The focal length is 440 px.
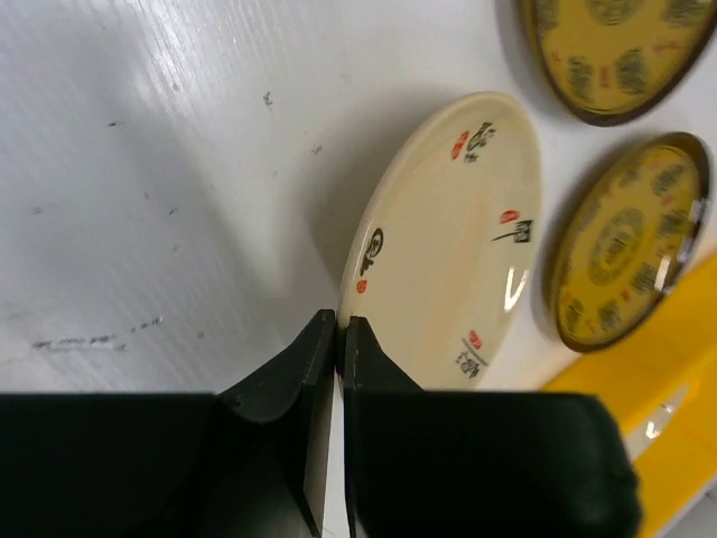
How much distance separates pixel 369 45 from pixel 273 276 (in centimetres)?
9.6

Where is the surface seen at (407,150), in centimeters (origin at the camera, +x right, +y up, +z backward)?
(1.6, 4.0, -14.3)

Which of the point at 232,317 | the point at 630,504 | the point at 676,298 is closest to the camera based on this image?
the point at 630,504

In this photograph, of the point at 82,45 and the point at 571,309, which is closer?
the point at 82,45

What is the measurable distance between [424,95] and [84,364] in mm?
167

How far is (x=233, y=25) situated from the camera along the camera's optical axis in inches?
5.46

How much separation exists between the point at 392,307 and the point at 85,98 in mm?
136

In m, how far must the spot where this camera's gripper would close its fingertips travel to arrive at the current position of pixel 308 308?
0.049

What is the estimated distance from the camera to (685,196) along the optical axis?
0.300 m

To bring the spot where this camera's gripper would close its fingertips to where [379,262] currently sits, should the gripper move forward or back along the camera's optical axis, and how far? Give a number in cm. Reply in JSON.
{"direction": "forward", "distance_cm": 2.9}

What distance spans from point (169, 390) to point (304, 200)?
0.095m

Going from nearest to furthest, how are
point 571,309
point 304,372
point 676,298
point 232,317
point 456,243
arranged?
point 304,372 → point 232,317 → point 456,243 → point 571,309 → point 676,298

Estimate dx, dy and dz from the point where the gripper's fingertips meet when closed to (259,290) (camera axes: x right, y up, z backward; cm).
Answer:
(-3.4, 0.9, -3.1)

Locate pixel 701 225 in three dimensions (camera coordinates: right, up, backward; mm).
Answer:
(246, 34, -312)

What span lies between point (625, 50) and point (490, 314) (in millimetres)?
152

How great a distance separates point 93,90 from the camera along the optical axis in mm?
128

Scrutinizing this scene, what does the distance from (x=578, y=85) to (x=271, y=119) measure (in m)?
0.154

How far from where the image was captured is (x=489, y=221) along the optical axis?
22.1 cm

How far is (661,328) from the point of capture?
0.330 m

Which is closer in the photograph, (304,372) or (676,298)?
(304,372)

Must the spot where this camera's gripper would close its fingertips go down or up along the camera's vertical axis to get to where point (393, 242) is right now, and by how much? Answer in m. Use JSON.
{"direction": "up", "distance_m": 0.029}

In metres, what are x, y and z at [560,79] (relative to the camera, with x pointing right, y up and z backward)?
(0.095, 0.091, -0.204)

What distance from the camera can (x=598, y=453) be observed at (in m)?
0.032

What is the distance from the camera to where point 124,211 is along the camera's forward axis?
0.145 m

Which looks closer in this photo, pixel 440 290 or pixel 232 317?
pixel 232 317

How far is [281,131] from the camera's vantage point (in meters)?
0.159

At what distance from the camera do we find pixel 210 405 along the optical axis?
0.036 metres
